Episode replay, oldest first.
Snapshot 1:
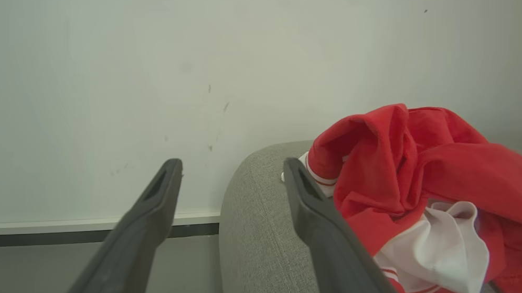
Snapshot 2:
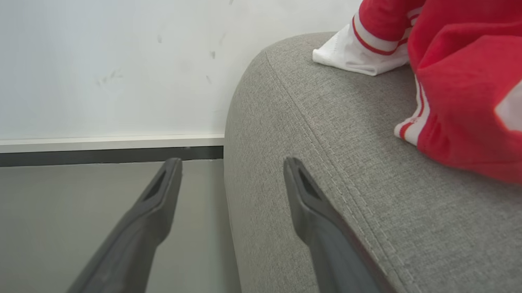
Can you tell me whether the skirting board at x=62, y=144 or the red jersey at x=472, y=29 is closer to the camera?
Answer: red jersey
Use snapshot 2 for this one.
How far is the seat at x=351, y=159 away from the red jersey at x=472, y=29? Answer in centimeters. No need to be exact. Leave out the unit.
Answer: 8
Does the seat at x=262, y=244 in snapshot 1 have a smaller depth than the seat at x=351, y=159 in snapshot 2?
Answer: no
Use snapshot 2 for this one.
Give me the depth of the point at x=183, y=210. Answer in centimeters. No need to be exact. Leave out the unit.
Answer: 48
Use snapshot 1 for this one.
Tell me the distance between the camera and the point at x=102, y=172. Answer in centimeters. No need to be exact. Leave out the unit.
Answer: 50
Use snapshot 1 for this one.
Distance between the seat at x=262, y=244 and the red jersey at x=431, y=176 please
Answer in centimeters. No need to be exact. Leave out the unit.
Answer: 16
